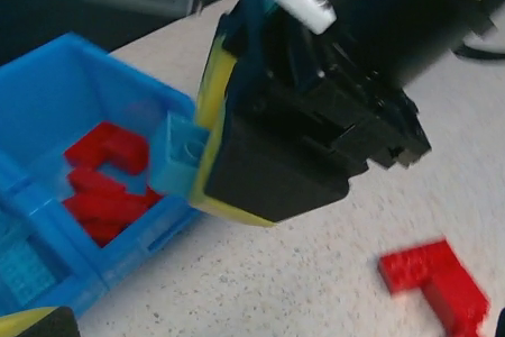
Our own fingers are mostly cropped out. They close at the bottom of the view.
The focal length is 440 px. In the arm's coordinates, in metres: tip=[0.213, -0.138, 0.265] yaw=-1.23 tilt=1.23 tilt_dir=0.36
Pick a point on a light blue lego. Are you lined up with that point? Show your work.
Light blue lego: at (180, 140)
Spot straight below the gripper: below the picture
Error right in the picture: about -0.048 m
Error up in the picture: about 0.099 m
Picture right, in the arm's axes = (cos(yaw), sin(yaw)) = (cos(-1.23), sin(-1.23)) = (0.334, -0.942)
Picture up, in the arm's axes = (-sin(yaw), cos(yaw)) = (0.942, 0.334)
Move = error right * picture right + error up * picture up = -0.048 * (0.334, -0.942) + 0.099 * (0.942, 0.334) = (0.077, 0.078) m
Target = tip + move = (0.213, -0.138) + (0.077, 0.078) = (0.290, -0.060) m
Length of the move = sqrt(0.077^2 + 0.078^2) = 0.110 m
Lined up (within 0.02 m)? 0.110 >= 0.02, so no
